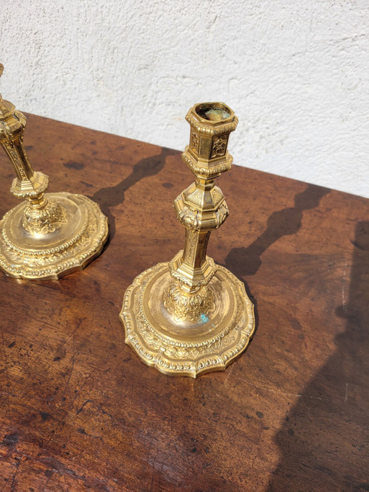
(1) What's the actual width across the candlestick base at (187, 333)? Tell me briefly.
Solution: I'd put it at 13.2 cm.
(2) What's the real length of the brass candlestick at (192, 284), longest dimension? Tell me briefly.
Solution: Roughly 26.2 cm at its longest.
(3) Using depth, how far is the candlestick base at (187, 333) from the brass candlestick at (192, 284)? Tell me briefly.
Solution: ~5.5 cm
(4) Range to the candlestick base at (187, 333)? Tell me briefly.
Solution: Approximately 44.1 cm.
